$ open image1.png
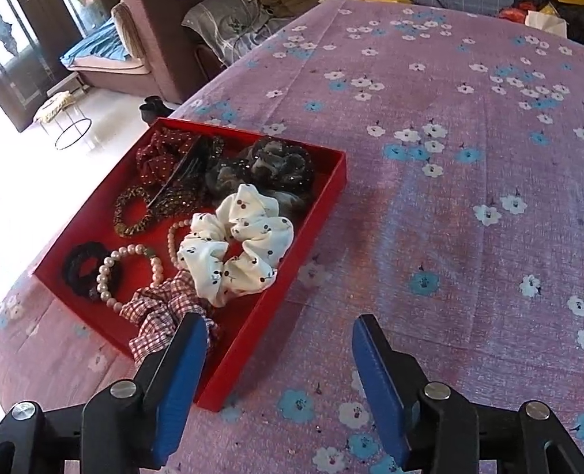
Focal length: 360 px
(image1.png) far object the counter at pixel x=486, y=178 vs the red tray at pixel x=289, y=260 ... the counter
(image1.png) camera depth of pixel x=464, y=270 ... 25.5 cm
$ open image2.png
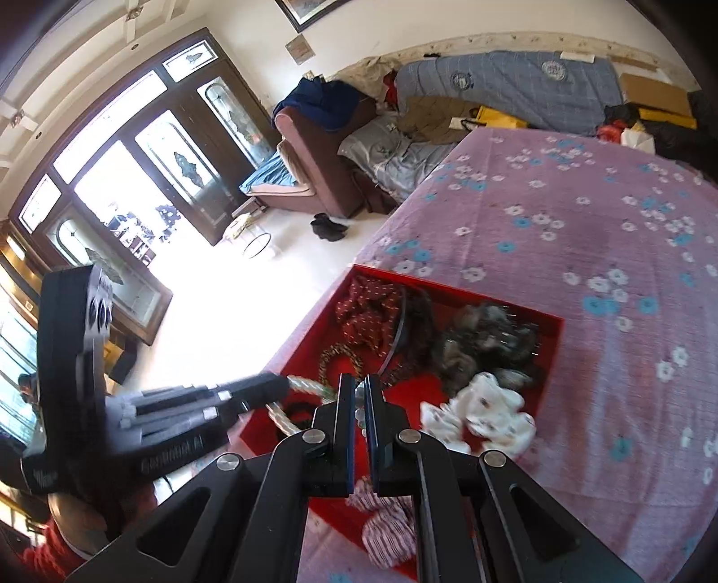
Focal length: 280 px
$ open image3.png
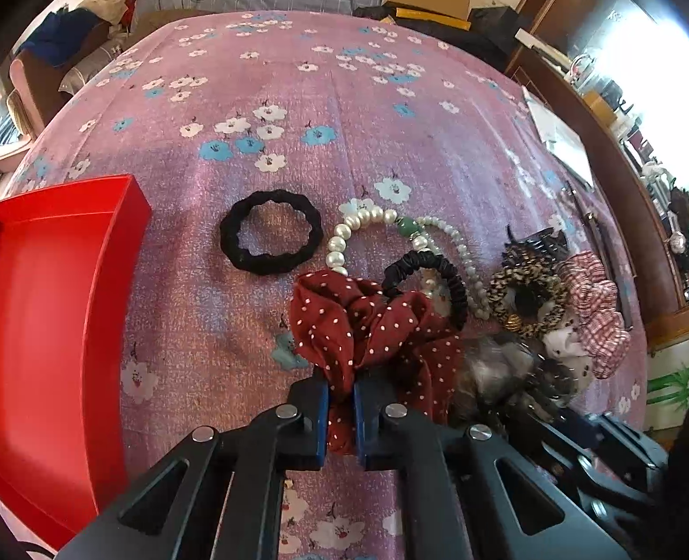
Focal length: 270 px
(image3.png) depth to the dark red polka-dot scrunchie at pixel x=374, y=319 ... 10.5 cm
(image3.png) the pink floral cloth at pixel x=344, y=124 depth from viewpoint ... 19.7 cm
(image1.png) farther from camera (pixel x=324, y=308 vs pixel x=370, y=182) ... pixel x=370, y=182
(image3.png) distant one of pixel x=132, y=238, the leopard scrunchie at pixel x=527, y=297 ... the leopard scrunchie at pixel x=527, y=297
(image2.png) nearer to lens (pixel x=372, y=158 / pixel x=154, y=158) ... pixel x=372, y=158
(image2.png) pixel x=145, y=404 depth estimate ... 13.1 cm
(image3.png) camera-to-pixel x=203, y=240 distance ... 13.8 cm
